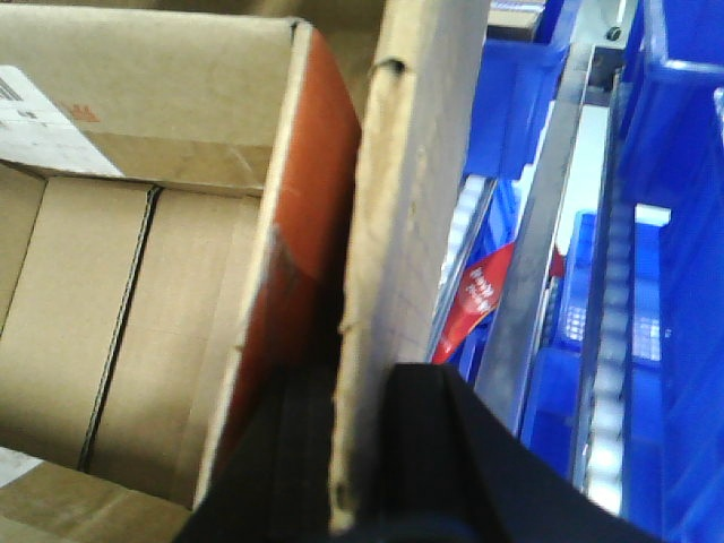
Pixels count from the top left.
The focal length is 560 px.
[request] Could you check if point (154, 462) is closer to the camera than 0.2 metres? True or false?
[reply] False
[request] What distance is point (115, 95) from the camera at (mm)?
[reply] 192 millimetres
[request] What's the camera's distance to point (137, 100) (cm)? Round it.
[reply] 19 centimetres
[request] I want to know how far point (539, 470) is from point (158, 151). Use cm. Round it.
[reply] 21 centimetres
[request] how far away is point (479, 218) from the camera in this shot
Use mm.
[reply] 681 millimetres
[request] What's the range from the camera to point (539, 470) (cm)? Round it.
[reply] 7 centimetres
